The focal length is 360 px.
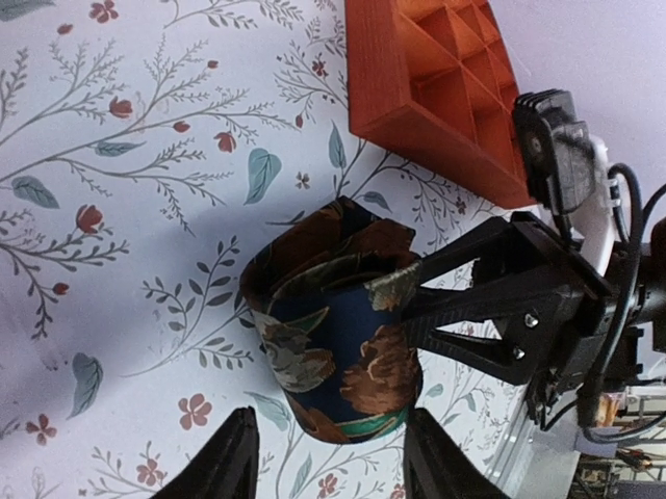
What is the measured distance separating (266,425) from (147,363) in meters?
0.067

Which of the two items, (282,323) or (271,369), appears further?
(271,369)

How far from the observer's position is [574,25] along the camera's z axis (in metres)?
0.378

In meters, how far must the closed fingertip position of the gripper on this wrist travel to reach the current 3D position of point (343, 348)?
0.034

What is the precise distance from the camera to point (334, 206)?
19.9cm

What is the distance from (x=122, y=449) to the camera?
113 mm

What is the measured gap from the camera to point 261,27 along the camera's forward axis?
0.194m

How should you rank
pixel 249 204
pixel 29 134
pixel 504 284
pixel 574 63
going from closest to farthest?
1. pixel 29 134
2. pixel 504 284
3. pixel 249 204
4. pixel 574 63

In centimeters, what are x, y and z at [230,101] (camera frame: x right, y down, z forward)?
(-5.3, -7.6, 17.3)

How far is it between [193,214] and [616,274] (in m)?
0.222

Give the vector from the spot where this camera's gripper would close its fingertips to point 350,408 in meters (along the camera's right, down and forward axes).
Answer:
(0.008, 0.013, 0.036)

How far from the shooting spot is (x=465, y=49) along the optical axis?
33.0 centimetres

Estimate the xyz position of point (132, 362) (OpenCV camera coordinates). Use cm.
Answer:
(-8.1, 4.8, 12.4)

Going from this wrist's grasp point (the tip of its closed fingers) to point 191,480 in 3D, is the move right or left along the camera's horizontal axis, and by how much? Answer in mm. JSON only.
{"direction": "left", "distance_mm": 28}

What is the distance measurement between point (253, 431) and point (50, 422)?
0.286ft

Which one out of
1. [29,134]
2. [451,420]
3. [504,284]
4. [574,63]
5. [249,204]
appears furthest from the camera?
[574,63]

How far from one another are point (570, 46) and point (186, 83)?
0.552 meters

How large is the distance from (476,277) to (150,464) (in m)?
0.199

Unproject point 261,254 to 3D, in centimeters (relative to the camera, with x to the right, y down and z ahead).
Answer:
(-3.2, 0.5, 16.7)

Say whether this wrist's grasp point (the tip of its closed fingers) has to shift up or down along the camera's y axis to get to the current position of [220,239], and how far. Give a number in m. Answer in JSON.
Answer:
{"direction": "up", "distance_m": 0.054}

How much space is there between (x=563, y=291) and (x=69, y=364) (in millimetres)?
207

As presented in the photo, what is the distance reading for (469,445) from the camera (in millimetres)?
280

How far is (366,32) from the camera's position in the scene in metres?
0.229

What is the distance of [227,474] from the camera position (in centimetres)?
6.7

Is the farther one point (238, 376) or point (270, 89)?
point (270, 89)

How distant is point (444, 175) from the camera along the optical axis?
0.297m
